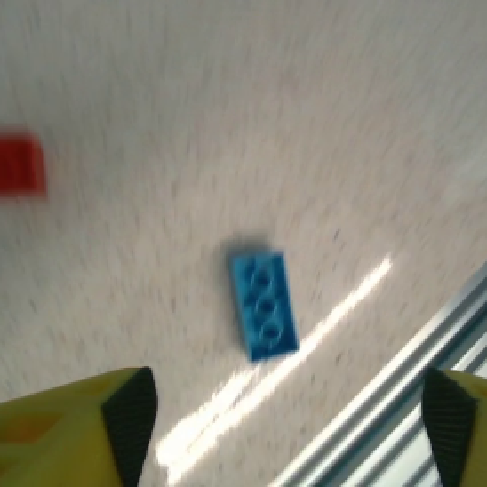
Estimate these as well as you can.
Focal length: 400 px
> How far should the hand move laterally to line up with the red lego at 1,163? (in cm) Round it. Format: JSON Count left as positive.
{"left_cm": 14}
